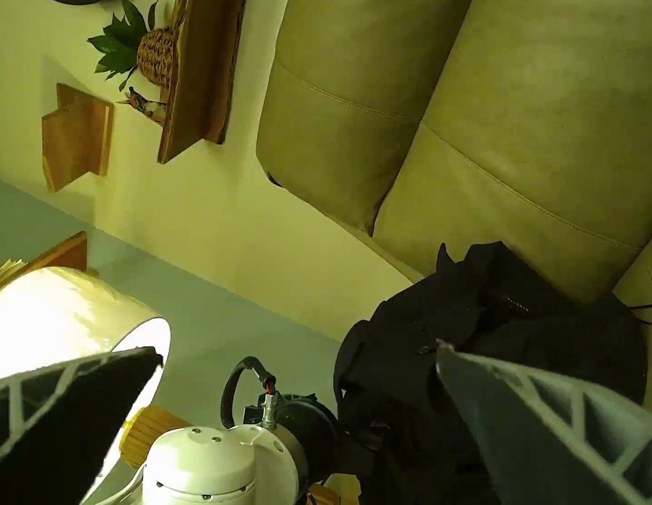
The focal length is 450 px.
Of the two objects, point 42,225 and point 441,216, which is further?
point 42,225

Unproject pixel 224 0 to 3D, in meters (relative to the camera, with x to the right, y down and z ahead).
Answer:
(-0.261, -0.665, 1.091)

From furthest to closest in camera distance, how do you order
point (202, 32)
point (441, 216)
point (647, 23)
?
point (202, 32), point (441, 216), point (647, 23)

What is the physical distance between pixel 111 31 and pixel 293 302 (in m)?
1.11

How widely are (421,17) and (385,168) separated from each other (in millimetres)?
244

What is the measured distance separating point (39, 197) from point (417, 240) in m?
1.77

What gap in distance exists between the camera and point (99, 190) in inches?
65.97

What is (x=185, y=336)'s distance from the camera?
5.034 ft

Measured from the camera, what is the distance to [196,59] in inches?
43.77

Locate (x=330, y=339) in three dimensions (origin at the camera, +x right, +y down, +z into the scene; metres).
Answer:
(0.020, 0.339, 1.744)

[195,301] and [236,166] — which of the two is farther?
[195,301]

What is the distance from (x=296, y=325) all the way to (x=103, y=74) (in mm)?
1158

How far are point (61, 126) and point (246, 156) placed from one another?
0.62 m

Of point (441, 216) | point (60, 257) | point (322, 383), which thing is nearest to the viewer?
point (441, 216)

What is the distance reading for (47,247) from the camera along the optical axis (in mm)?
1597

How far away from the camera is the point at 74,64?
1.40 metres

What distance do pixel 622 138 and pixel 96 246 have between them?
5.816 feet

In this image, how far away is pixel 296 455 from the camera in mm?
348

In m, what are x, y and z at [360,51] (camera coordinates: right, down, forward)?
(0.055, -0.303, 0.648)

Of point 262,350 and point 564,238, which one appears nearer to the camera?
point 564,238

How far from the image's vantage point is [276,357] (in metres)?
1.59

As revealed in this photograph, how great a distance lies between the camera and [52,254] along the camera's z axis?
52.09 inches

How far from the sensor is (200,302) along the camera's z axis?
1682 millimetres
